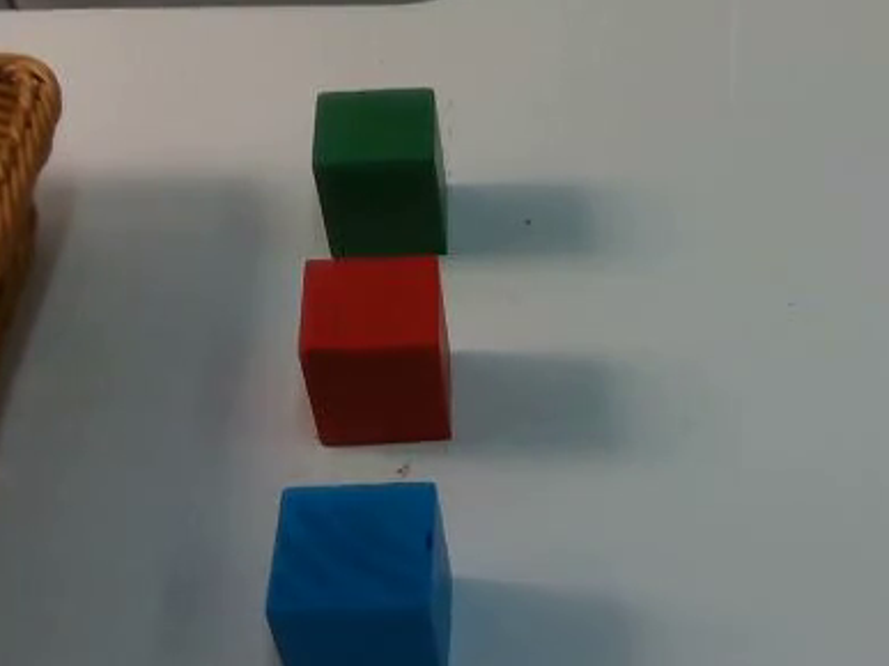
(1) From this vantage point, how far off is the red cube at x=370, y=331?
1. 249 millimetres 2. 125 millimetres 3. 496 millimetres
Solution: 3.
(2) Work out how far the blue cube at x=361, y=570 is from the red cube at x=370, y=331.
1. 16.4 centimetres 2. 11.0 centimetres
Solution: 2.
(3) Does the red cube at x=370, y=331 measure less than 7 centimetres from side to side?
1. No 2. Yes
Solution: 2.
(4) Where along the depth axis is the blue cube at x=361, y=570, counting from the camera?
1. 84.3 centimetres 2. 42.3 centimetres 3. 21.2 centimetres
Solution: 2.
